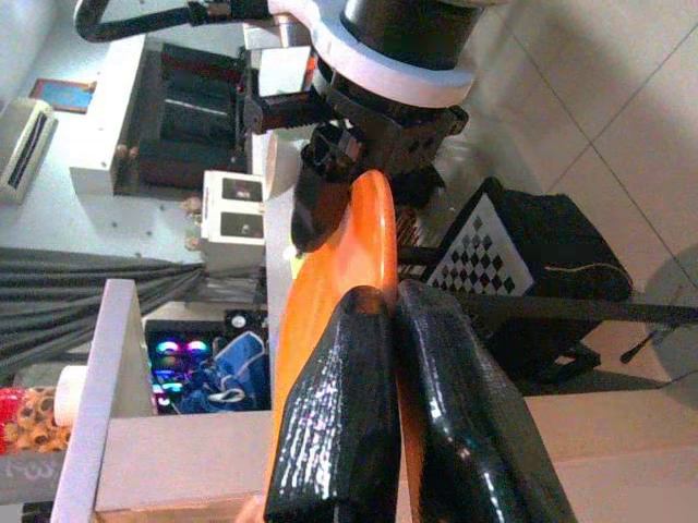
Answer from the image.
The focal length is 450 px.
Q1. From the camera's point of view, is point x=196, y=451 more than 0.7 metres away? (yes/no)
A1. no

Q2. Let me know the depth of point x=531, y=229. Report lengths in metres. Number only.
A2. 1.011

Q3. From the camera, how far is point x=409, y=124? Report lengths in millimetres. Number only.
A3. 163

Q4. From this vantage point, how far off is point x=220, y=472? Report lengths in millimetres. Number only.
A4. 535

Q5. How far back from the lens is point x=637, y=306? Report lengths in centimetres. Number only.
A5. 78.1

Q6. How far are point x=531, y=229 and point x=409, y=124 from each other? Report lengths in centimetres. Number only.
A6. 93.3

